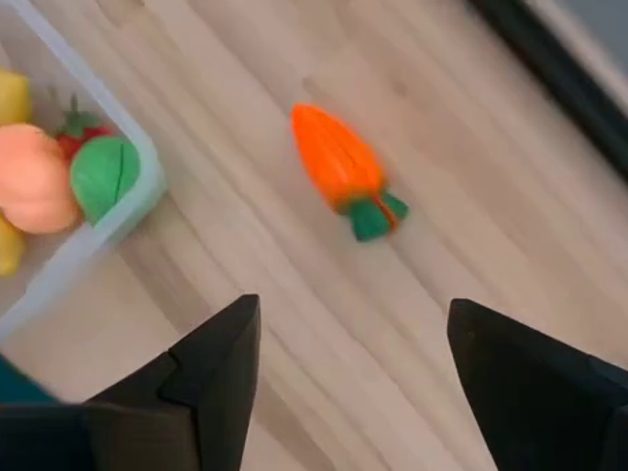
[request] How far does the camera sit from point <43, 158>? Answer in a sentence.
[reply] From the viewpoint of this photo, point <43, 158> is 264 millimeters away.
[request] Check: point <469, 140> nearer than 620 millimeters to camera? True or false?
[reply] true
[request] At what distance from the camera does point <277, 237> appear? Answer in a sentence.
[reply] Point <277, 237> lies at roughly 289 millimeters from the camera.
[request] Which one is farther, camera-wise: point <11, 295> or point <356, 181>? Answer in a sentence.
[reply] Of point <11, 295> and point <356, 181>, the one farther from the camera is point <11, 295>.
[request] how far away is point <268, 60> from the camera in this shot
Answer in a sentence.
[reply] The distance from the camera to point <268, 60> is 293 millimeters.
[request] How much distance separates the camera from point <391, 433>? Answer in a sentence.
[reply] The distance from the camera to point <391, 433> is 279 millimeters.
[request] How far is it from point <11, 295> over to point <268, 60>? Answer in a sentence.
[reply] Point <11, 295> and point <268, 60> are 238 millimeters apart.
